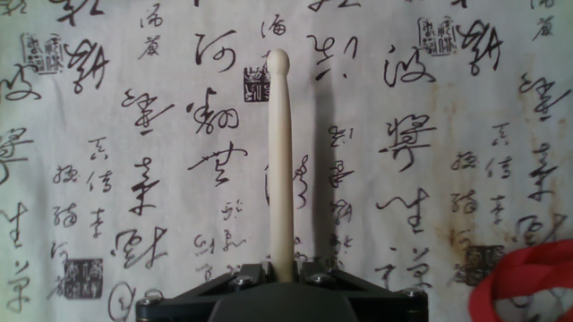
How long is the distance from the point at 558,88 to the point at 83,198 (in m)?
0.374

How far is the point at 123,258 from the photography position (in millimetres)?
308

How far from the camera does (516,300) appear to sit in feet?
0.996

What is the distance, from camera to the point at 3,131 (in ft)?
1.019

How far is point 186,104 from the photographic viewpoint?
1.021ft

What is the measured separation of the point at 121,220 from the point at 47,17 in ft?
0.551

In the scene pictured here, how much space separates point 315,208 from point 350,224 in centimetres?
2.9

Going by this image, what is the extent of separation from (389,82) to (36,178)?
280 mm

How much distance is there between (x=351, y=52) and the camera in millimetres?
313

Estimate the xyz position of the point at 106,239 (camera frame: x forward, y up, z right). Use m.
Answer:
(0.309, -0.063, -0.138)

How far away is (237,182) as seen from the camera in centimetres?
31.0

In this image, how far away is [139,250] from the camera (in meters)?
0.308

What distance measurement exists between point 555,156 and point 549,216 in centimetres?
4.7

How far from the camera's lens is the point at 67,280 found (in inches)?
12.03

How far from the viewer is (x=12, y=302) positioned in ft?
1.002

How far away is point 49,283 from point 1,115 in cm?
13.4

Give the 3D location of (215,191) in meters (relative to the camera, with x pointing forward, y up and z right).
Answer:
(0.310, -0.027, -0.056)

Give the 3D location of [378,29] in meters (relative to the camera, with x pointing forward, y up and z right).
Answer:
(0.314, 0.099, 0.069)
